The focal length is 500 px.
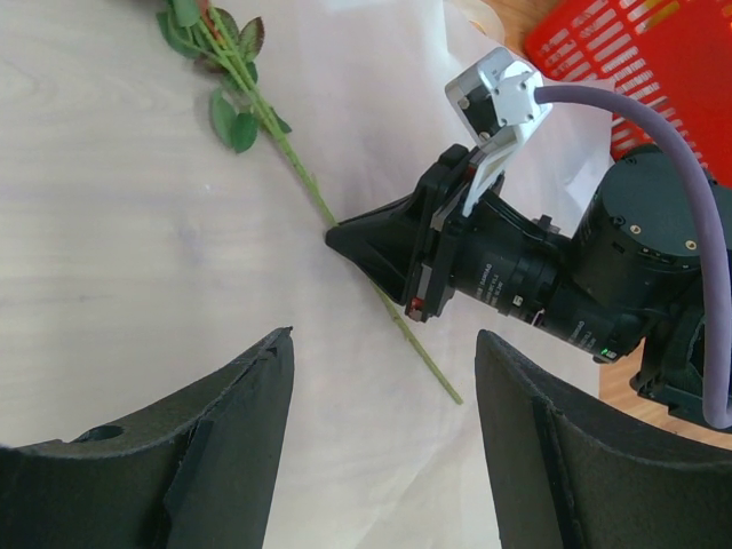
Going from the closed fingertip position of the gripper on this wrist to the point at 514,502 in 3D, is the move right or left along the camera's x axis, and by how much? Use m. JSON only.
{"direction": "right", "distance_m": 0.026}

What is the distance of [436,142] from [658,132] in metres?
0.266

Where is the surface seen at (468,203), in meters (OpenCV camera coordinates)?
(0.055, -0.038, 0.264)

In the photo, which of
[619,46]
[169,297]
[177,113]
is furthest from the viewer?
[619,46]

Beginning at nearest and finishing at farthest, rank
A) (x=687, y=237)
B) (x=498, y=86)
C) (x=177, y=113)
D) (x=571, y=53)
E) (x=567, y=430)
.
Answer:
1. (x=567, y=430)
2. (x=687, y=237)
3. (x=498, y=86)
4. (x=177, y=113)
5. (x=571, y=53)

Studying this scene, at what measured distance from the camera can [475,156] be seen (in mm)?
268

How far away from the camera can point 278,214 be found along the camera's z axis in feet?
1.160

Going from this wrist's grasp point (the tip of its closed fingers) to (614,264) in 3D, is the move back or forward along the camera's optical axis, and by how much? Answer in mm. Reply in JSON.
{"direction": "forward", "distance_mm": 64}

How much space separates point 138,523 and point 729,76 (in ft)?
1.913

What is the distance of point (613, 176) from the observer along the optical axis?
20.9 centimetres

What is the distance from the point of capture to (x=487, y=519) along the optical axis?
1.285ft

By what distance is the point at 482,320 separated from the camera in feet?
1.436

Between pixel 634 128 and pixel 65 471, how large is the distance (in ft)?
2.042

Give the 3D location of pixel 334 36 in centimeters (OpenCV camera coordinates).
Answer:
(-2.6, -20.1, 41.8)

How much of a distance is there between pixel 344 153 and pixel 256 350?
11.67 inches

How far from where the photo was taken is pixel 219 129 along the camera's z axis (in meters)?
0.338

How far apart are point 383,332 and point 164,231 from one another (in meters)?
0.170

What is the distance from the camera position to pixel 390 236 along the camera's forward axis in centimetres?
32.5

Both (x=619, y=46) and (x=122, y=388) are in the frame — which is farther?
(x=619, y=46)

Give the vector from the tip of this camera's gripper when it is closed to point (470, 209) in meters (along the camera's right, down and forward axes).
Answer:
(0.052, -0.054, 0.120)

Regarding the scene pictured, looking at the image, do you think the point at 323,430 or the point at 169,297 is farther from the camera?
the point at 323,430

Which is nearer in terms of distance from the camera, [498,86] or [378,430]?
[498,86]

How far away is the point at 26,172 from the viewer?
0.277 meters

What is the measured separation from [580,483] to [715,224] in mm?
164

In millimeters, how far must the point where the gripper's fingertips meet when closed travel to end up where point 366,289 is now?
231

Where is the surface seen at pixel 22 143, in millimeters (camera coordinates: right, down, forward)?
(-190, -72, 279)

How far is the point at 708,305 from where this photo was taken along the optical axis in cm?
19.1
